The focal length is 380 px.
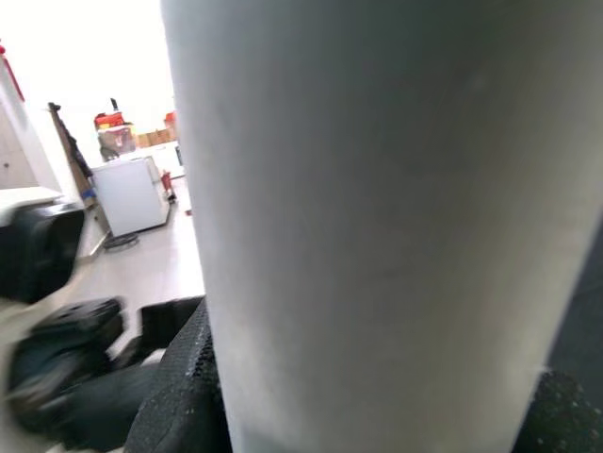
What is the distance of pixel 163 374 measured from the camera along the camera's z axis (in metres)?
0.068

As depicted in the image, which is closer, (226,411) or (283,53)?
(283,53)

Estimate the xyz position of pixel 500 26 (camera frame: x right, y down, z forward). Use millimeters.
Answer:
(20, -20, 39)

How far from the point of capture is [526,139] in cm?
4.4

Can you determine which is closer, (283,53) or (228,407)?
(283,53)

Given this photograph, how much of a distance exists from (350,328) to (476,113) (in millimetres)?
32

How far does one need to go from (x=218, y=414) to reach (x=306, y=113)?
5.2 cm

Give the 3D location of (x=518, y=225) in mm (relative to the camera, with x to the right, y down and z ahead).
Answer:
(27, 0, 48)

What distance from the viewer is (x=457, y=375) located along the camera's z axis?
0.057 m

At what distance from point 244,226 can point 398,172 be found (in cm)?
2.2

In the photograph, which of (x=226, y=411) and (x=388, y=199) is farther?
(x=226, y=411)

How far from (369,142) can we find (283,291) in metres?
0.024

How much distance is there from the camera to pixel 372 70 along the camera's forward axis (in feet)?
0.135

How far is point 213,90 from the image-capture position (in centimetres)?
4.8

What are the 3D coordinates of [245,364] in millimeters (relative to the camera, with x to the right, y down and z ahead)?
(-10, 23, 63)

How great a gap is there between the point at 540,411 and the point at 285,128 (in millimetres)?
63

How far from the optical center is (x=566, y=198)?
48 mm

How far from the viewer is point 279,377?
0.060 metres

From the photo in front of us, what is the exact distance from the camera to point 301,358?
57mm

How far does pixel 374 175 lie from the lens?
0.148ft
